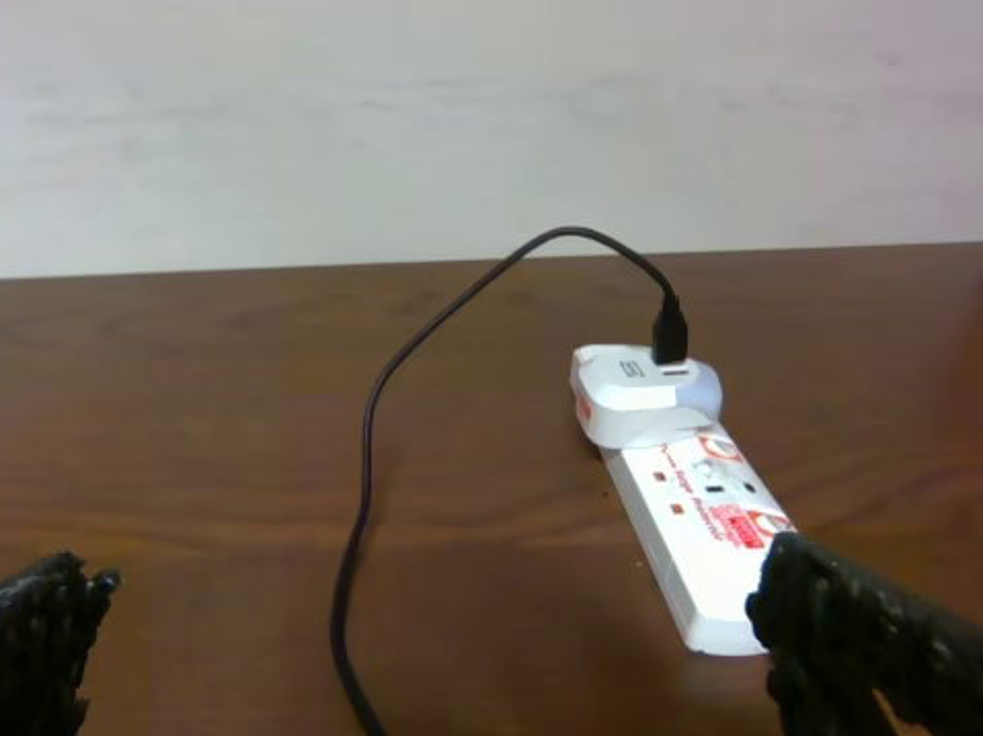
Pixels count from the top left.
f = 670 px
### If the gripper slid straight sideways into the charger @ (639, 392), which side of the charger @ (639, 392), as the camera sees it, would not take the hit, left or right?
right

### Should someone behind the camera, looking the same way, grab the socket @ (704, 538) with their right or left hand if they want to reach across their body?
left

### If I draw an arrow from the charger @ (639, 392) to the gripper, does it point left or right?
left

### A horizontal line sweeps down the photo from the top edge. Which of the charger @ (639, 392) or the socket @ (704, 538) does it touch first?
the charger

